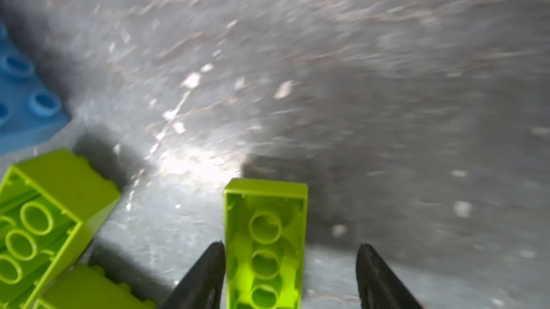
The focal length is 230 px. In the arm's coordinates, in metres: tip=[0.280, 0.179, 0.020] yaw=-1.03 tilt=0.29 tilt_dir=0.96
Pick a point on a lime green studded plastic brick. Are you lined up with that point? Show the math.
Lime green studded plastic brick: at (265, 205)
Going straight down, the gripper lands at: (288, 254)
Gap right in the image ≈ -0.009 m
Gap up in the image ≈ 0.020 m
Image right, in the arm's axes = (cos(yaw), sin(yaw)) = (cos(-1.03), sin(-1.03)) = (0.515, -0.857)
Image up, in the arm's axes = (-sin(yaw), cos(yaw)) = (0.857, 0.515)
Move = gap right × image right + gap up × image up = -0.009 × (0.515, -0.857) + 0.020 × (0.857, 0.515) = (0.013, 0.018) m
New position = tip + move = (0.280, 0.179) + (0.013, 0.018) = (0.293, 0.197) m
Length of the move = √(0.013² + 0.018²) = 0.022 m
Lined up (within 0.02 m)? 0.022 ≥ 0.02, so no
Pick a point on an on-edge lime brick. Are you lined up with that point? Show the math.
On-edge lime brick: at (85, 302)
Going straight down, the gripper lands at: (288, 254)
Gap right in the image ≈ -0.091 m
Gap up in the image ≈ -0.028 m
Image right, in the arm's axes = (cos(yaw), sin(yaw)) = (cos(-1.03), sin(-1.03)) = (0.515, -0.857)
Image up, in the arm's axes = (-sin(yaw), cos(yaw)) = (0.857, 0.515)
Move = gap right × image right + gap up × image up = -0.091 × (0.515, -0.857) + (-0.028) × (0.857, 0.515) = (-0.071, 0.064) m
New position = tip + move = (0.280, 0.179) + (-0.071, 0.064) = (0.209, 0.243) m
Length of the move = √((-0.071)² + 0.064²) = 0.096 m
Lined up (within 0.02 m)? 0.096 ≥ 0.02, so no
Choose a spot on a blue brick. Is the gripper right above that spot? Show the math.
Blue brick: at (20, 116)
Going straight down, the gripper lands at: (288, 254)
Gap right in the image ≈ -0.100 m
Gap up in the image ≈ 0.052 m
Image right, in the arm's axes = (cos(yaw), sin(yaw)) = (cos(-1.03), sin(-1.03)) = (0.515, -0.857)
Image up, in the arm's axes = (-sin(yaw), cos(yaw)) = (0.857, 0.515)
Move = gap right × image right + gap up × image up = -0.100 × (0.515, -0.857) + 0.052 × (0.857, 0.515) = (-0.007, 0.112) m
New position = tip + move = (0.280, 0.179) + (-0.007, 0.112) = (0.273, 0.291) m
Length of the move = √((-0.007)² + 0.112²) = 0.112 m
Lined up (within 0.02 m)? 0.112 ≥ 0.02, so no
